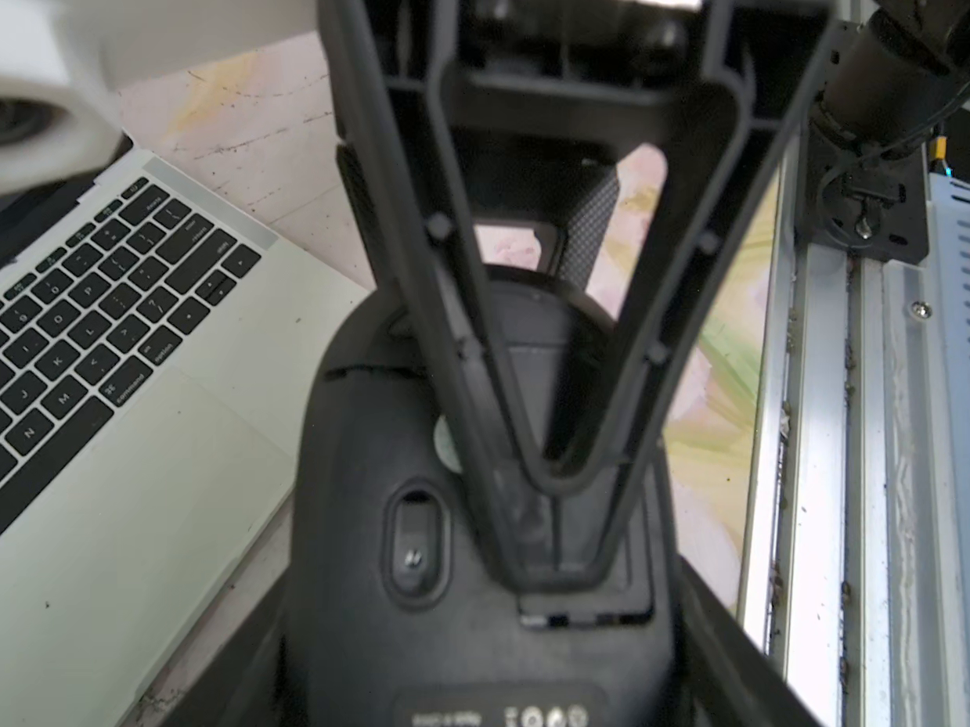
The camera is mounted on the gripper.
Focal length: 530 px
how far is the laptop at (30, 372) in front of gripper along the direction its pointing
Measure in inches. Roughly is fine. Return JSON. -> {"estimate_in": 6}
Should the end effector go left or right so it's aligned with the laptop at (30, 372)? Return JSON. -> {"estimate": "left"}
